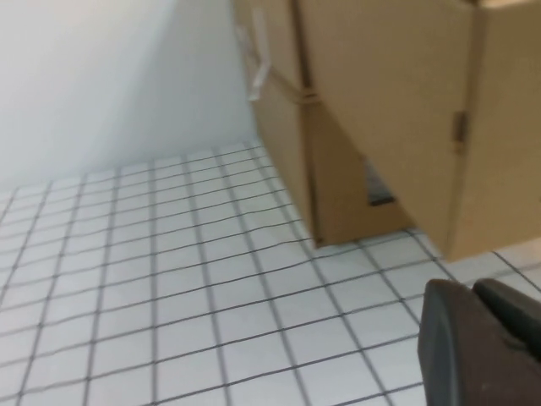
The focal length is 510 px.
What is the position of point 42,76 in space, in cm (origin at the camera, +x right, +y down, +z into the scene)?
(-27.5, -15.8, 62.3)

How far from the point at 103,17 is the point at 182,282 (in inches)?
13.76

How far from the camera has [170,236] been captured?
520mm

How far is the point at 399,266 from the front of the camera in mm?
416

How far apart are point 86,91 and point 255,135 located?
0.730 ft

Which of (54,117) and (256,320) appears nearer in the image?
(256,320)

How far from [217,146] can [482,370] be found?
654mm

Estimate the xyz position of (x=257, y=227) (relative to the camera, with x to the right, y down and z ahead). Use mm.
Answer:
(-15, 20, 509)

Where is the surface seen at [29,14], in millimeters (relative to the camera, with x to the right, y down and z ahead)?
(-276, -220, 588)

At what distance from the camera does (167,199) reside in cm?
60.1

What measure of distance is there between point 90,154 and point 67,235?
0.16 metres

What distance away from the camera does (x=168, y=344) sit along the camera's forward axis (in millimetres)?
376

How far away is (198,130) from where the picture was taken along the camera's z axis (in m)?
0.70

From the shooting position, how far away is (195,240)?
506mm

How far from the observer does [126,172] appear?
70.0 cm

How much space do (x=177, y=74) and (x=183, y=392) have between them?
0.43m

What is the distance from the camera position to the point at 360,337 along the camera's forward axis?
0.35 metres

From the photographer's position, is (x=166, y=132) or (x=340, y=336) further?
(x=166, y=132)

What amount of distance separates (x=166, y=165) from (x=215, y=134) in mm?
80

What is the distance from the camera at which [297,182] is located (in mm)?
468

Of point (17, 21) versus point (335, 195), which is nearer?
point (335, 195)
